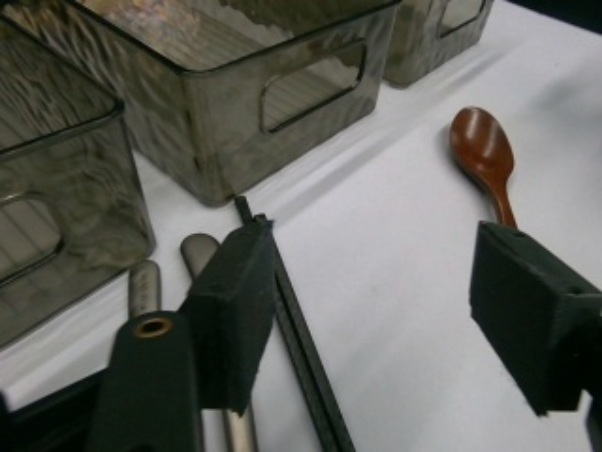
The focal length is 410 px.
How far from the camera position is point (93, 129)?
0.462 ft

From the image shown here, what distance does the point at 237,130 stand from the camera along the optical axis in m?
0.197

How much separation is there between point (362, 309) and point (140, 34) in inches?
11.66

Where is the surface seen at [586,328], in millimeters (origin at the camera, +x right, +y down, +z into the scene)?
(49, 18, 65)

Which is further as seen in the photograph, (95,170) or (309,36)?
(309,36)

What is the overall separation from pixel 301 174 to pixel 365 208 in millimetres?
44

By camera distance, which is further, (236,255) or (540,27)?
(540,27)

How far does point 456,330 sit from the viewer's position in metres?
0.180

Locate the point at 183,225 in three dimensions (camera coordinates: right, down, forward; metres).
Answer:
(-0.058, 0.000, 0.212)

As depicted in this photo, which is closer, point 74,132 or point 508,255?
point 508,255

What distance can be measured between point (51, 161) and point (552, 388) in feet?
0.491

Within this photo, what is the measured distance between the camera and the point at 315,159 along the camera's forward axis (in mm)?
252

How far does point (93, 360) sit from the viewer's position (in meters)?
0.165

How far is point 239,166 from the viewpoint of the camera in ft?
0.698

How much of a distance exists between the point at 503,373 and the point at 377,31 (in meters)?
0.194

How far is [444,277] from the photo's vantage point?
199 millimetres

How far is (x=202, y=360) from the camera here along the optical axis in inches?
2.88

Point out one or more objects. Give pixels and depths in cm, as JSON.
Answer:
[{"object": "black chopsticks", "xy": [303, 347], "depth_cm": 16.9}]
